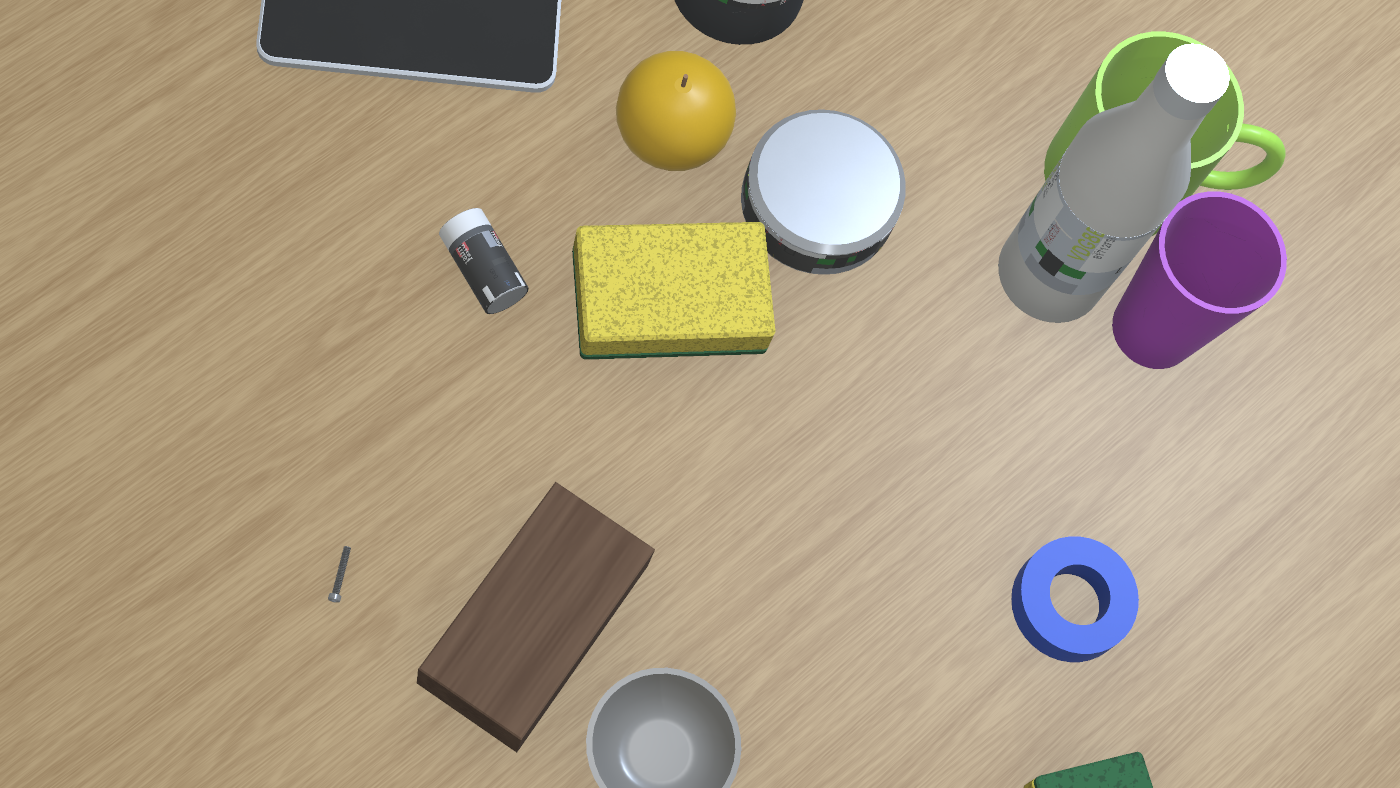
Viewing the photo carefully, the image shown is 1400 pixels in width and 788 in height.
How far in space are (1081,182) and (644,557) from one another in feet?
0.923

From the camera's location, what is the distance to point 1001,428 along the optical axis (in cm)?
119.1

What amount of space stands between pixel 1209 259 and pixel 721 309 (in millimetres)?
261

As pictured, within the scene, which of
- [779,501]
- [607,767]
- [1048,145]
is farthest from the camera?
[1048,145]

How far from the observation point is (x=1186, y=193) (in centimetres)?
119.0

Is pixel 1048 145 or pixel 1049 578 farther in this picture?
pixel 1048 145

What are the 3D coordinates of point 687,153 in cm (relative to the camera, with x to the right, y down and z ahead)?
(-0.7, -12.6, 117.5)

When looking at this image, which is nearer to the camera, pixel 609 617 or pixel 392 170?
pixel 609 617

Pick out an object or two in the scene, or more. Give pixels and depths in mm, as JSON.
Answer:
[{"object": "bowl", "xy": [663, 733], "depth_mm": 1105}, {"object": "bolt", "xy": [340, 576], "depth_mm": 1109}]

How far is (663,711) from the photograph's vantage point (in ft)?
3.638

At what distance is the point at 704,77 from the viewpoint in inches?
46.15

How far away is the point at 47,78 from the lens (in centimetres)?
118.2

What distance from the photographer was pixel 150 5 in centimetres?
120.5

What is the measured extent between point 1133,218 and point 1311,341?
20.1cm

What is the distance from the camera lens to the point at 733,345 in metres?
1.169

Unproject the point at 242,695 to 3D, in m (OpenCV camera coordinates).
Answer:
(-0.222, 0.146, 1.087)

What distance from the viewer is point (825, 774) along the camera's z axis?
1114 millimetres

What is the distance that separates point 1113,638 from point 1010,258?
0.211 meters
